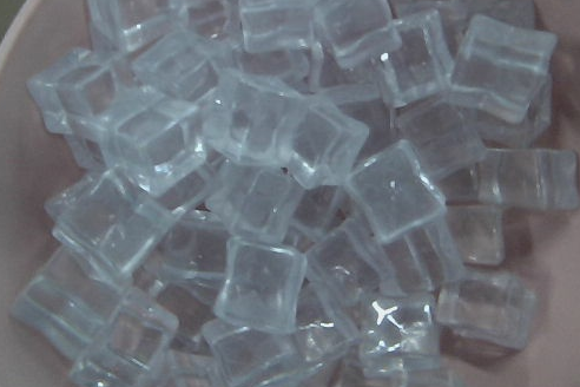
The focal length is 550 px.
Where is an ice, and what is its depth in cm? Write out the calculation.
Pixel: (257, 297)
Opposite edges: (253, 327), (267, 246)
Size in pixels = √((267 - 253)² + (327 - 246)²) = 82 px
True size ≈ 2.6 cm
Distance = focal length · true size / size in pixels = 550 · 2.6 / 82 = 17.4 cm
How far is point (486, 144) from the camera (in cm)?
18.3
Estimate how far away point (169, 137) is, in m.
0.170
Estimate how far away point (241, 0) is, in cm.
17.2
